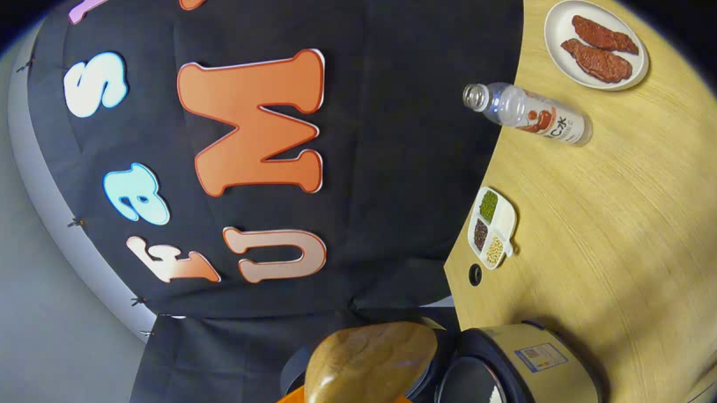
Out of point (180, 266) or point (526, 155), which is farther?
point (180, 266)

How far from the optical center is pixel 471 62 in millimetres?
461

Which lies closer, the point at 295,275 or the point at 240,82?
the point at 240,82

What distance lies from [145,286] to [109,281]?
0.21m

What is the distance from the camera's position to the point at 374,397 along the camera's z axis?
67 millimetres

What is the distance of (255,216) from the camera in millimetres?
658

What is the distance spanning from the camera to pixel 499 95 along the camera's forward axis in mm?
276

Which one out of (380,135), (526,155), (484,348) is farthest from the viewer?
(380,135)

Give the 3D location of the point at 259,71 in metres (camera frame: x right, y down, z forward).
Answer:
(-0.175, -0.287, 0.458)

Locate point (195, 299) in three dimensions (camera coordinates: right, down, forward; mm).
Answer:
(-527, 339, 747)

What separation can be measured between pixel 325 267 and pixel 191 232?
399mm

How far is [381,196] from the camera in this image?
2.224 feet

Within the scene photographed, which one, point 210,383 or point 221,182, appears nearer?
point 221,182

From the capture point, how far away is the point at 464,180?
26.08 inches

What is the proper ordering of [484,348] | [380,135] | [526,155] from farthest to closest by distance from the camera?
[380,135] > [526,155] > [484,348]

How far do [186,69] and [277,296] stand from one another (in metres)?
0.74

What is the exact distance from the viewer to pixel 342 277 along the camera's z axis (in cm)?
82.0

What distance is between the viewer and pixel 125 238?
61.8cm

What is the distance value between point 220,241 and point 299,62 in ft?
1.77

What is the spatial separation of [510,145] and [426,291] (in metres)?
0.61

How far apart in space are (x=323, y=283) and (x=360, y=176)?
0.41 meters

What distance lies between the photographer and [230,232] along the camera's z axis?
66.8cm

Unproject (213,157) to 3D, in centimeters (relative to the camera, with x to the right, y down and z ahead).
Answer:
(-31.0, -12.3, 55.6)
